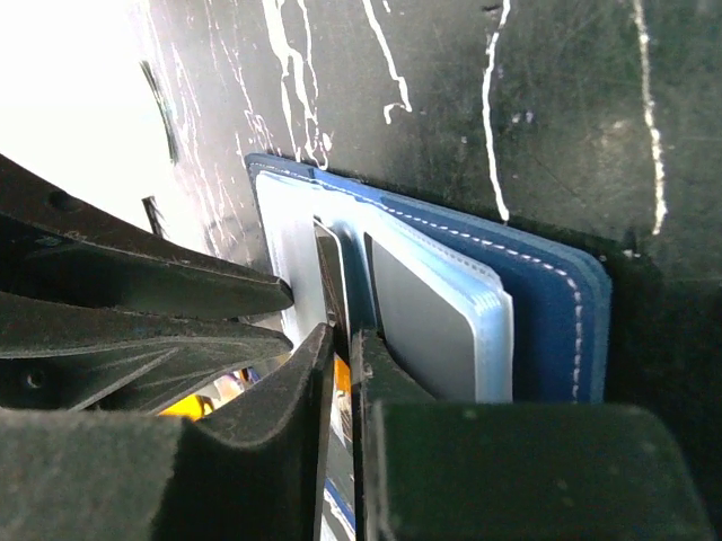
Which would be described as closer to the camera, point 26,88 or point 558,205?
point 558,205

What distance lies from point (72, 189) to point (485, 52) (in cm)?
71.3

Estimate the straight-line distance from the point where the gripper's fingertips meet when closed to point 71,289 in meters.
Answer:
0.10

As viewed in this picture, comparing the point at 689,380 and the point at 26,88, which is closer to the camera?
the point at 689,380

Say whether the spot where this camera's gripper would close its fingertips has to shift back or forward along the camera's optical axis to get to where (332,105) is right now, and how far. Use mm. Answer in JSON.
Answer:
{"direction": "back", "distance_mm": 20}

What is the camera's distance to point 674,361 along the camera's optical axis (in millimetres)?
67

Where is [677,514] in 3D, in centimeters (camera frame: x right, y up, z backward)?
(1.9, -1.5, -2.9)

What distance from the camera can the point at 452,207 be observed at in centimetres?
9.8

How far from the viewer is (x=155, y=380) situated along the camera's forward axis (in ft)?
0.58

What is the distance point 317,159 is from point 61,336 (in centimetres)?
8.8

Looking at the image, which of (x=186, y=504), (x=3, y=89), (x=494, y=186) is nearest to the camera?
(x=186, y=504)

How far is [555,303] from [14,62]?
0.72 metres

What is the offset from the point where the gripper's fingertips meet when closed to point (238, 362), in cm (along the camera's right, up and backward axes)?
(-3.8, -1.4, -2.6)

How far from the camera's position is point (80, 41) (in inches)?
23.82

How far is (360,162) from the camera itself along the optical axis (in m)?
0.13

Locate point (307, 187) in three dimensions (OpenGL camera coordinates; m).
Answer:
(-0.016, 0.025, -0.148)

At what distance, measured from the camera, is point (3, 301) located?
13.1 cm

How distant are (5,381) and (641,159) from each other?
0.553 ft

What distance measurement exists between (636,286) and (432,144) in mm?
47

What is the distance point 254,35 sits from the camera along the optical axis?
0.522 ft

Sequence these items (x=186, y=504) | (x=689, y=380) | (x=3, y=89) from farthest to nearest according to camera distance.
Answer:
(x=3, y=89) > (x=689, y=380) > (x=186, y=504)

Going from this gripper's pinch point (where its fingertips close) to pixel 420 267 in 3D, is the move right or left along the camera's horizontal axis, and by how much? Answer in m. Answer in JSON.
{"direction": "right", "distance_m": 0.018}

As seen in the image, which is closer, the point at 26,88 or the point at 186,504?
the point at 186,504

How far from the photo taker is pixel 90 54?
615 mm

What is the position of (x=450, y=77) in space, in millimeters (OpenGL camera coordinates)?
(16, 34, -87)

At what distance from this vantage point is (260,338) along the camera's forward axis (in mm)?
166

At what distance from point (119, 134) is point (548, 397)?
0.71 metres
